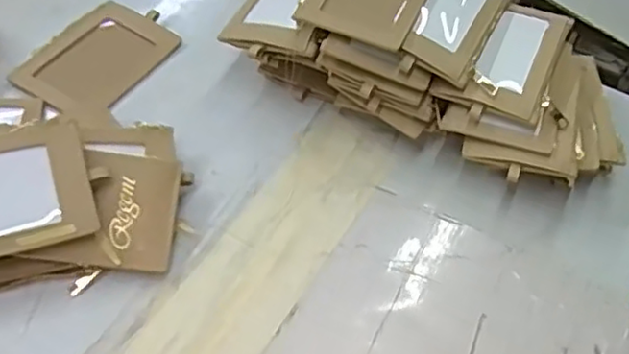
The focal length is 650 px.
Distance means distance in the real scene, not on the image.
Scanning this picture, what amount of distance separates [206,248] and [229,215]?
29 mm

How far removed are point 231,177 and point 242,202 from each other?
0.078ft

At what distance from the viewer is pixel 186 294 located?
39.0 centimetres

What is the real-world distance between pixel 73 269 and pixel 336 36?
0.724ft

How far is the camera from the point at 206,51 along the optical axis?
1.707 ft

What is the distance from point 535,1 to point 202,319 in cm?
91.2

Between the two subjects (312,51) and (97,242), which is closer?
(97,242)

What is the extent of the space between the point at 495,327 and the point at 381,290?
0.071m

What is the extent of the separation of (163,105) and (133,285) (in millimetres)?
152

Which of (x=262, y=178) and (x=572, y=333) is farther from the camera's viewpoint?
(x=262, y=178)

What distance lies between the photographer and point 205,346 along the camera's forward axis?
1.207ft

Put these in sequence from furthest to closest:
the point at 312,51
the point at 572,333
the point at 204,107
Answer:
the point at 204,107 > the point at 312,51 > the point at 572,333

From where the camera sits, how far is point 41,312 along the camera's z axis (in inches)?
14.83

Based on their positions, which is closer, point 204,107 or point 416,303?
point 416,303

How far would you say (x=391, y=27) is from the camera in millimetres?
438

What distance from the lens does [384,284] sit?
39.9 cm

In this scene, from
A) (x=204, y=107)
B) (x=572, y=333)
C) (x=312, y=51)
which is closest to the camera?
(x=572, y=333)

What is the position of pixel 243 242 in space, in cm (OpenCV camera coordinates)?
(-4.5, 4.2, 41.6)

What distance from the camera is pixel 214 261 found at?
40.5cm

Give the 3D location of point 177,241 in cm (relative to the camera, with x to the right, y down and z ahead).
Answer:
(-8.6, 4.0, 40.7)

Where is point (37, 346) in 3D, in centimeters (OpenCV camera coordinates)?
(-15.4, 9.5, 36.3)

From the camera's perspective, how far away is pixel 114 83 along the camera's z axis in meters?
0.488

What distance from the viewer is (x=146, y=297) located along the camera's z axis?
386 mm
